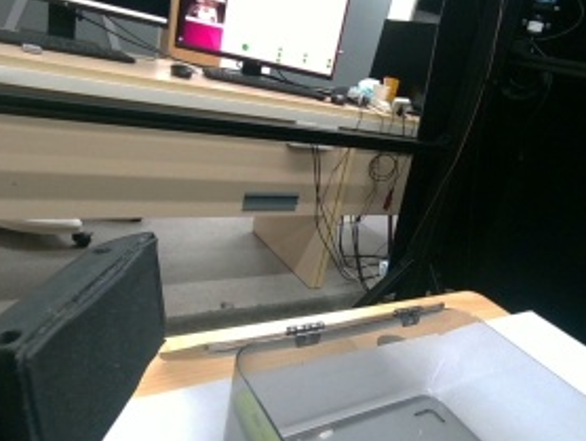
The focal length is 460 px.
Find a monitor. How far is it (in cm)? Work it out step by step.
Location: (260, 13)
Opposite edges: (178, 18), (342, 23)
Size in the image = √((342 - 178)² + (23 - 18)²) = 164 px
Real size ≈ 60.5 cm
Distance = focal length × real size / size in the image = 460 × 60.5 / 164 = 169.7 cm
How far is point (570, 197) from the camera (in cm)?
139.8
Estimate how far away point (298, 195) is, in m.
1.666
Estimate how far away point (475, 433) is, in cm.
40.7
